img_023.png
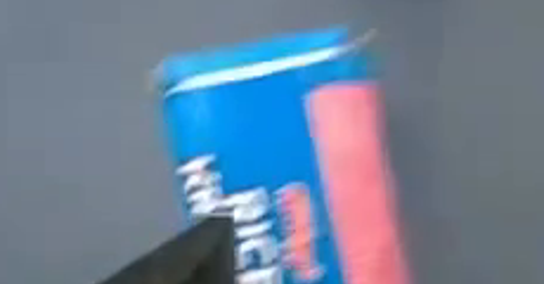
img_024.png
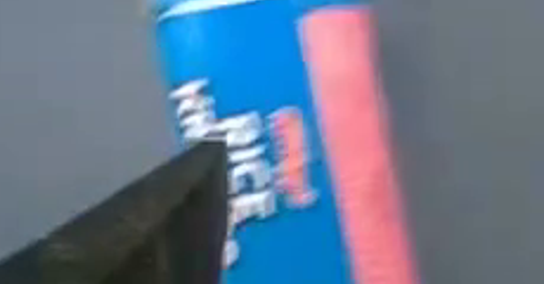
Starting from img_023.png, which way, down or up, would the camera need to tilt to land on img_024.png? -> down
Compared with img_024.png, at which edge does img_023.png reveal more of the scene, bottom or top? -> top
